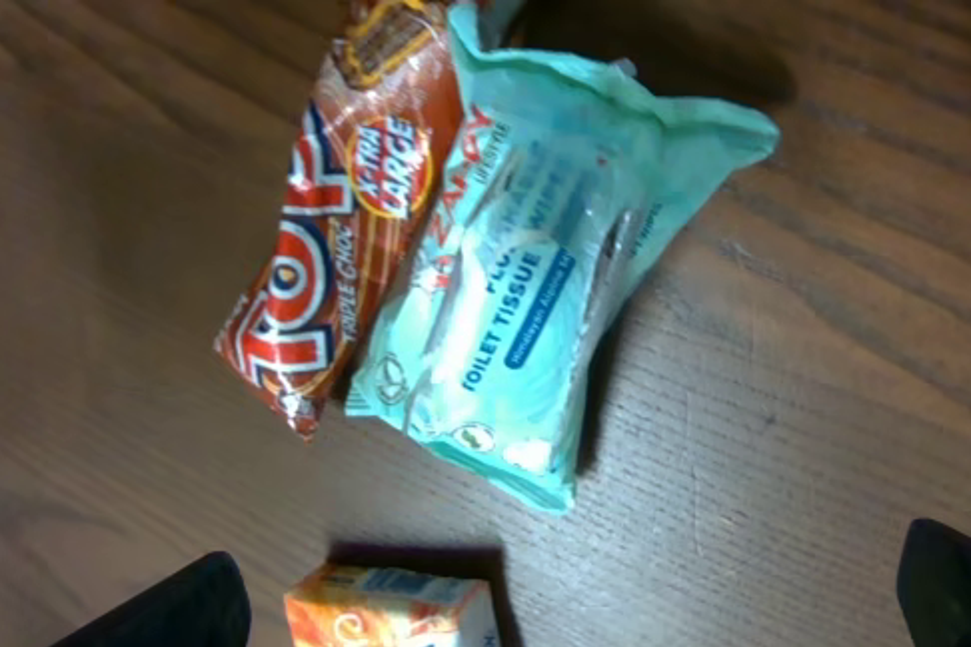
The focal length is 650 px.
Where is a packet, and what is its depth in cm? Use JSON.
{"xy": [588, 162], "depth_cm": 14.0}
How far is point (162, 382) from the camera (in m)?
0.254
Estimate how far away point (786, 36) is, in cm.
15.7
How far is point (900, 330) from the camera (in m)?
0.167
